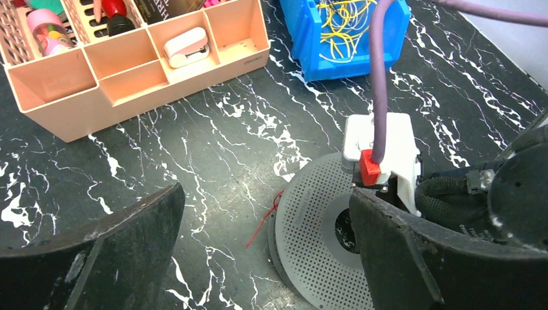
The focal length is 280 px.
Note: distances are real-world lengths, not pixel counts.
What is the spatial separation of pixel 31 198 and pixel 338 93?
18.40 inches

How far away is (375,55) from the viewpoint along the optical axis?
0.477 feet

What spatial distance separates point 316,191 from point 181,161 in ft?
0.636

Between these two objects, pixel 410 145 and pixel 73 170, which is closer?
pixel 410 145

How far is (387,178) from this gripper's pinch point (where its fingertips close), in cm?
8.0

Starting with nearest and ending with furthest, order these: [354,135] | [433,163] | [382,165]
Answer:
[382,165] → [354,135] → [433,163]

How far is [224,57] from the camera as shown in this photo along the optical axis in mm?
460

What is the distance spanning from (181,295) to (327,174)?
23.5 centimetres

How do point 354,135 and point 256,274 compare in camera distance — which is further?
point 256,274

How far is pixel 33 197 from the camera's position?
35.5cm

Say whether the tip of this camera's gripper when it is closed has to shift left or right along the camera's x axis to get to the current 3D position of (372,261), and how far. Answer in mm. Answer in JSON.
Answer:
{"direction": "right", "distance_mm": 45}

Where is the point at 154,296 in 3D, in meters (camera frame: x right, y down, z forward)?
(-0.047, 0.057, 0.113)

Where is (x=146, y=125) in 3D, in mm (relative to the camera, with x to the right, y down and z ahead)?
(-180, -47, 408)

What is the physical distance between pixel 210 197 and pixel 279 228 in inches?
4.61

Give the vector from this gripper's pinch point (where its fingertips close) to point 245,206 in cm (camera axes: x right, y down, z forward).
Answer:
(-3.1, 5.1, 24.1)

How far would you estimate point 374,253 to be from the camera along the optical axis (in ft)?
0.371

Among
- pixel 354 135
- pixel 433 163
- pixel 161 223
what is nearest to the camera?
pixel 161 223

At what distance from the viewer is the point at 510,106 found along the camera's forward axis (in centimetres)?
52.0

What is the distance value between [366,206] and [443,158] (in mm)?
421

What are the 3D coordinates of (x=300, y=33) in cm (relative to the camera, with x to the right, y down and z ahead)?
(4.8, -19.0, 42.4)

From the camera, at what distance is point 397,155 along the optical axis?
183 millimetres

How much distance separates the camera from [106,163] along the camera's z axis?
382 millimetres

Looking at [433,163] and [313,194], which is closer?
[313,194]

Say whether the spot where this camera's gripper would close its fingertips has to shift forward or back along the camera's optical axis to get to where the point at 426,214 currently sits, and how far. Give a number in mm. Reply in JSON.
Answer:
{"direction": "forward", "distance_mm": 62}

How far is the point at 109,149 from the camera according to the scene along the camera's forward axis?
0.389 m

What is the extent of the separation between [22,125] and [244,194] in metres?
0.322

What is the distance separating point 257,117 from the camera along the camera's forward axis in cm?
43.8
